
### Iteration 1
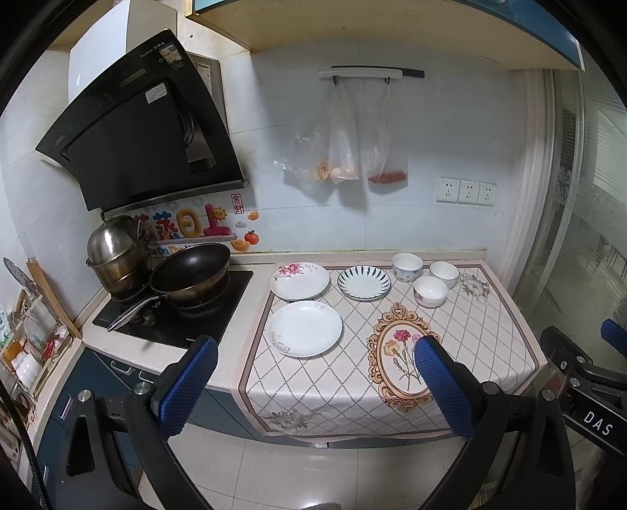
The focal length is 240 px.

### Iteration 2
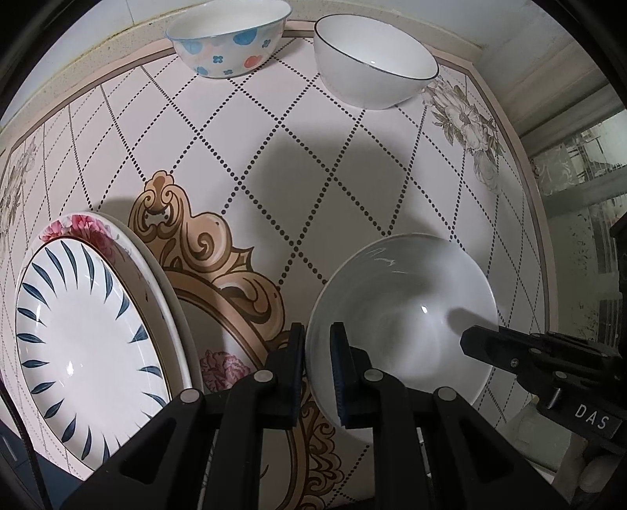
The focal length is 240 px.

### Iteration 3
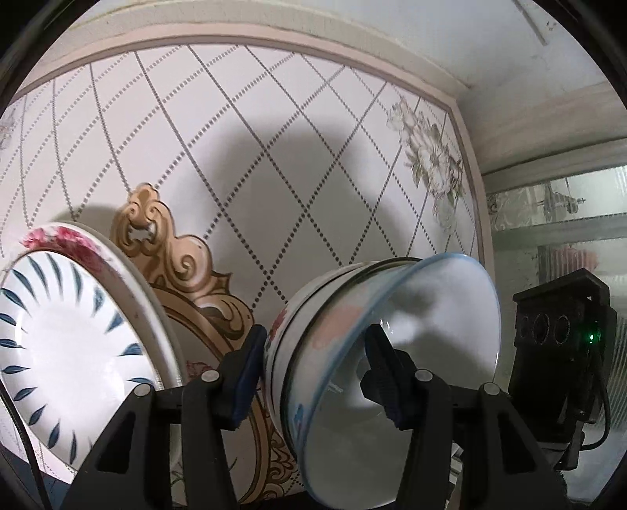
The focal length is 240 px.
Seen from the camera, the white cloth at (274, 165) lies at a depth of 0.193 meters.
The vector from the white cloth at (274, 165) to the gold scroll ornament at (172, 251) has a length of 0.110 meters.
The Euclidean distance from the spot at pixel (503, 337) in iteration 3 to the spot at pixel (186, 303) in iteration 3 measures 0.601 meters.
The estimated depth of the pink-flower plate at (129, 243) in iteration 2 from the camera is 0.107 meters.
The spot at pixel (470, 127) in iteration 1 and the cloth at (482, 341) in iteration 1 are 0.716 meters apart.
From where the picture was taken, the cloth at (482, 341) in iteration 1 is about 0.567 meters away.
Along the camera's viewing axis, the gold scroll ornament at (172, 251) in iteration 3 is 0.158 meters out.
